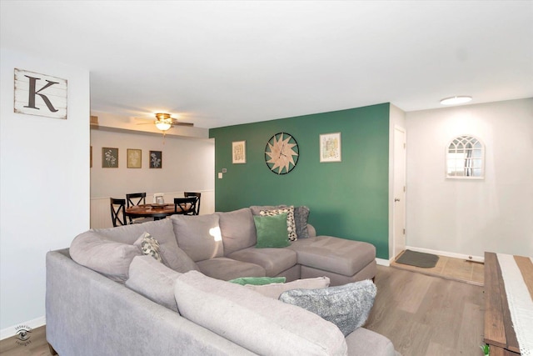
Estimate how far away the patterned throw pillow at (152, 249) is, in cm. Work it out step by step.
Opposite edges: (145, 233), (162, 262)
Real span ≈ 22.3 cm
Span in pixels = √((162 − 145)² + (262 − 233)²) = 34 px
Focal length ≈ 290 px
Depth = focal length × real span / span in pixels = 290 × 22.3 / 34 = 190.2 cm
